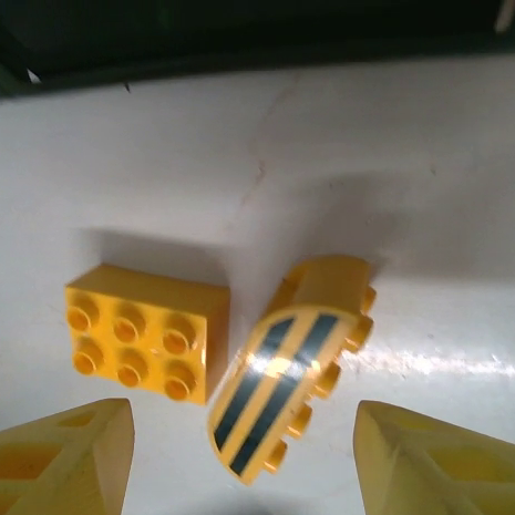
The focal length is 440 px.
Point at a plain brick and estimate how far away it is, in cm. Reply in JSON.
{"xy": [146, 332], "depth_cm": 12.8}
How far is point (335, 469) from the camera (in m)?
0.149
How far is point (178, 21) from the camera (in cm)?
7.5
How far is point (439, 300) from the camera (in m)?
0.116
